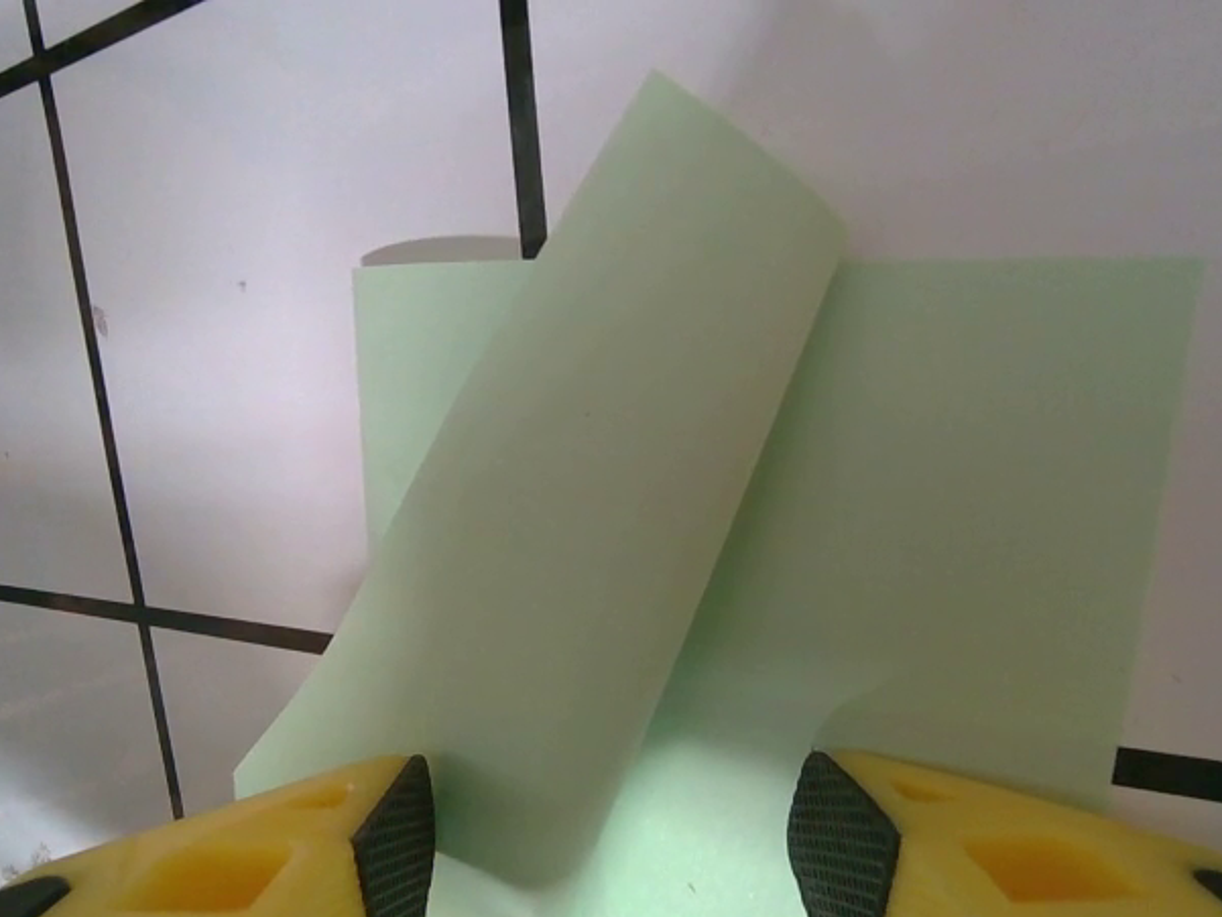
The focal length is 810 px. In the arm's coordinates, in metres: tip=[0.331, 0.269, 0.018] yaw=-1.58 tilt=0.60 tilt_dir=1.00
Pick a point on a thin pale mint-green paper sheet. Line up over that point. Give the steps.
Thin pale mint-green paper sheet: at (513, 631)
Spot straight below the gripper: (645, 772)
Error right in the image ≈ -0.013 m
Error up in the image ≈ 0.018 m
Image right, in the arm's axes = (cos(yaw), sin(yaw)) = (cos(-1.58), sin(-1.58)) = (-0.009, -1.000)
Image up, in the arm's axes = (-sin(yaw), cos(yaw)) = (1.000, -0.009)
Move = error right * image right + error up * image up = -0.013 * (-0.009, -1.000) + 0.018 * (1.000, -0.009) = (0.018, 0.013) m
Target = tip + move = (0.331, 0.269) + (0.018, 0.013) = (0.349, 0.282) m
Distance to move = sqrt(0.018^2 + 0.013^2) = 0.022 m
Lined up already (within 0.02 m)? 0.022 >= 0.02, so no
